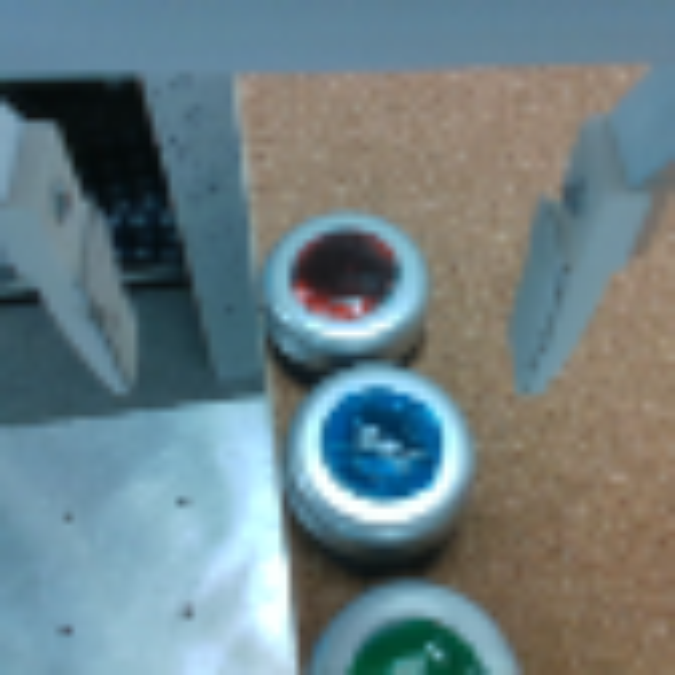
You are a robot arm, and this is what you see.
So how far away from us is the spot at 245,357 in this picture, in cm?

about 179.4 centimetres

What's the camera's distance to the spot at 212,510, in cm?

about 78.5 centimetres

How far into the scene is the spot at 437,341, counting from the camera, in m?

about 0.366 metres

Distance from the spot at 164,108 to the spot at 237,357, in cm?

about 67.1 centimetres

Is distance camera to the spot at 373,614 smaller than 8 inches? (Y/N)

N

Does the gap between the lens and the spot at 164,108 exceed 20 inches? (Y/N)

Y

